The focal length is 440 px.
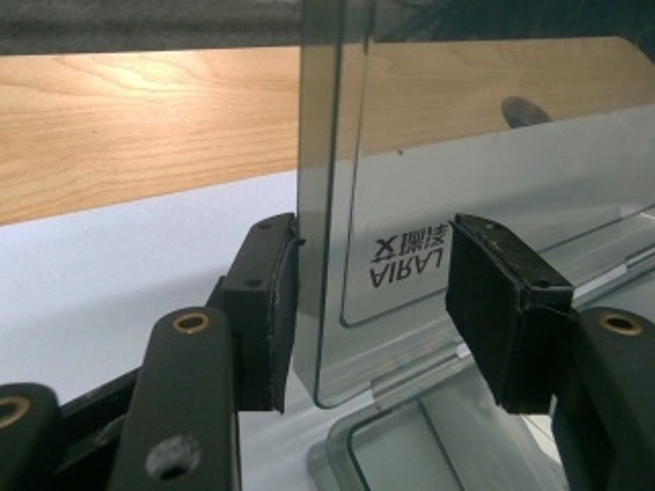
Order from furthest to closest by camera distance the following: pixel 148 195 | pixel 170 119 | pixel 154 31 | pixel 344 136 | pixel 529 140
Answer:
1. pixel 154 31
2. pixel 170 119
3. pixel 148 195
4. pixel 529 140
5. pixel 344 136

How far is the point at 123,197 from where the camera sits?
18.5cm

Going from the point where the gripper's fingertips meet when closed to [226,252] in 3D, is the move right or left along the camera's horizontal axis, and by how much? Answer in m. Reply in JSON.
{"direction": "left", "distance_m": 0.048}

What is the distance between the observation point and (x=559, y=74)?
113mm

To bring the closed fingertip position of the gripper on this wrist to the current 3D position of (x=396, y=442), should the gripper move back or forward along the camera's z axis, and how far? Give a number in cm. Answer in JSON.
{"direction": "forward", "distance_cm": 3.7}

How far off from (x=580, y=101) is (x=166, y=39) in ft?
4.256

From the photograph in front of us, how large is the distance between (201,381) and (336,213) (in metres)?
0.044

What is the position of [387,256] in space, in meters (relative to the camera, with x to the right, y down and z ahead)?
(0.014, 0.003, 0.102)

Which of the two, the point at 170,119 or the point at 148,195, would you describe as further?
the point at 170,119

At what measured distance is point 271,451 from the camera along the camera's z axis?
0.137 meters

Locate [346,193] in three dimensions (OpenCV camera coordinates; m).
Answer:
(0.004, -0.010, 0.089)

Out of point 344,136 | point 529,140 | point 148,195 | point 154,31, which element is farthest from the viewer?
point 154,31

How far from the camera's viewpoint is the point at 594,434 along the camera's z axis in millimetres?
64

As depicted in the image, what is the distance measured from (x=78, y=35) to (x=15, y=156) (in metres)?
1.168

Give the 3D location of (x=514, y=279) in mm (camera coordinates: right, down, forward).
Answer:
(31, 6, 73)

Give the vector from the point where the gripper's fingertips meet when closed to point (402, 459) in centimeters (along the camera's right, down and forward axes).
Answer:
(1.4, 6.5, 3.5)

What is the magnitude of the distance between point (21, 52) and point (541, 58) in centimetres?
127.4

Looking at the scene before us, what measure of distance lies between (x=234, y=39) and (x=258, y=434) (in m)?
1.352

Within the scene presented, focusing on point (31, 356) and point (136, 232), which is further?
point (136, 232)

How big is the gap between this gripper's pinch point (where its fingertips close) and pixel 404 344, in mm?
22

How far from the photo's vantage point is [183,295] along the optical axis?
0.152 metres

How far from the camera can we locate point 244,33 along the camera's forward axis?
1.316 m

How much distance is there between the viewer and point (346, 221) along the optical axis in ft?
0.300

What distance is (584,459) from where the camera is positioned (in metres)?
0.065

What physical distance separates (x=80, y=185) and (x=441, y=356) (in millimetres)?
155

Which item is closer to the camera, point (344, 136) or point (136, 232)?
point (344, 136)

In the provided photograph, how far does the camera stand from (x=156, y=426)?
0.166ft
